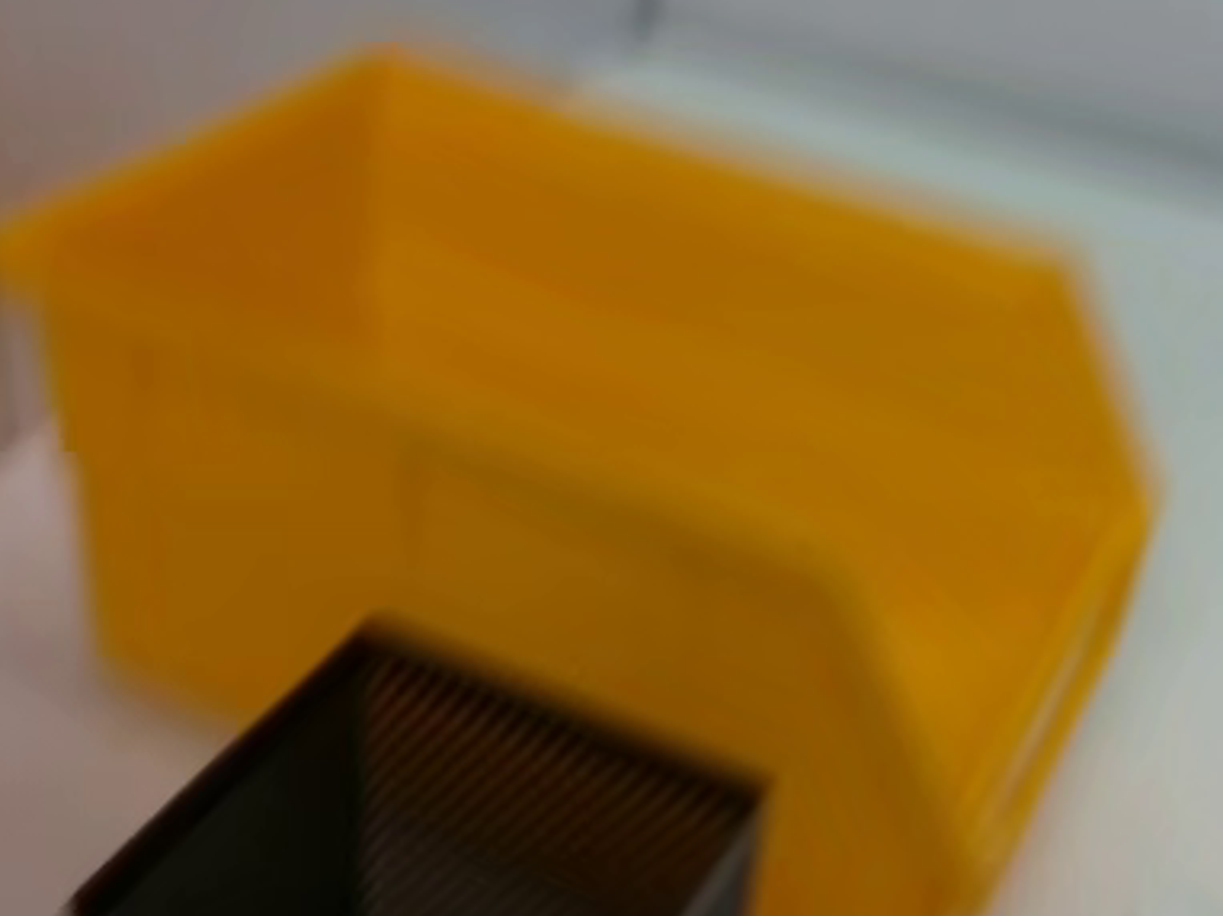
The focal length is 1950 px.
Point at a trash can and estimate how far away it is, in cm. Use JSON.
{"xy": [581, 401], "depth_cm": 49.7}
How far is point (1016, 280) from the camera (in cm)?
43.7
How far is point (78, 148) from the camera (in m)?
0.501
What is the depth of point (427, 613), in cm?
38.6
